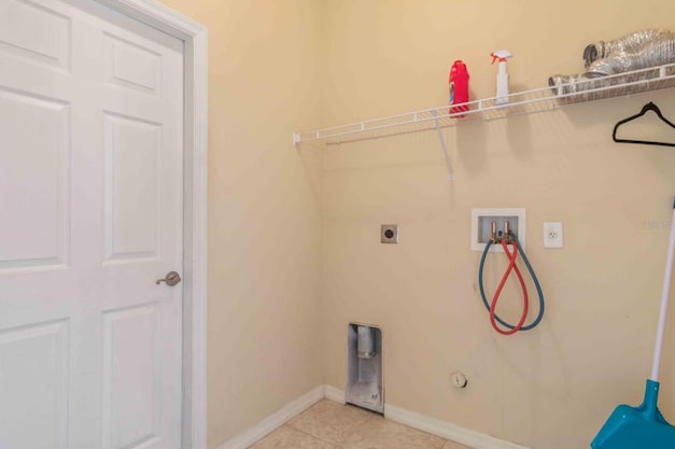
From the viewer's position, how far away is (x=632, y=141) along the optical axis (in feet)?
5.07

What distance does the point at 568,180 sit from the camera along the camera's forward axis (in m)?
1.69

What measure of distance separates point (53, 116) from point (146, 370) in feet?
3.62

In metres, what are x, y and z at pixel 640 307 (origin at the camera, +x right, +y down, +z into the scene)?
(1.31, 0.36, 1.56)

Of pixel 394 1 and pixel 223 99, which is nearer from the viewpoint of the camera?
pixel 223 99

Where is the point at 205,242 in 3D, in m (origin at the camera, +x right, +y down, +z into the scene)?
(-0.63, 0.09, 1.72)

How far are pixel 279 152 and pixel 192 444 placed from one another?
1573 millimetres

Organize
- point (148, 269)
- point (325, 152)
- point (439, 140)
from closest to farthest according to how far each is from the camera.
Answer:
point (148, 269), point (439, 140), point (325, 152)

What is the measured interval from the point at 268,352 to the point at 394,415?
85 centimetres

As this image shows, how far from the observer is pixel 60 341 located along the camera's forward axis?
4.41ft

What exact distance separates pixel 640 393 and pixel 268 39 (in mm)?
2516

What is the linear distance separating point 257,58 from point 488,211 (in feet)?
4.93

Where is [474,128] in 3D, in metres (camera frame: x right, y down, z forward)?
(0.73, -0.51, 1.93)

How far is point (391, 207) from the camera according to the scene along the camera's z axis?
2.20 m

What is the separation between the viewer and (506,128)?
1840mm

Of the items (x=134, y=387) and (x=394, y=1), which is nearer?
(x=134, y=387)

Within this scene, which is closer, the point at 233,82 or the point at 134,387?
the point at 134,387

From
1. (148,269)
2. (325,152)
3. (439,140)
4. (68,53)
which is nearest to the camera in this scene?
(68,53)

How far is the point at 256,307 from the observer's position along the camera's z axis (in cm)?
200

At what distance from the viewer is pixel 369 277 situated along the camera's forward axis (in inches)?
89.8

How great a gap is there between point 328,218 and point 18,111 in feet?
5.40

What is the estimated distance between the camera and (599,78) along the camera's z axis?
1.44 m

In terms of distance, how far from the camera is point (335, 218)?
243 centimetres
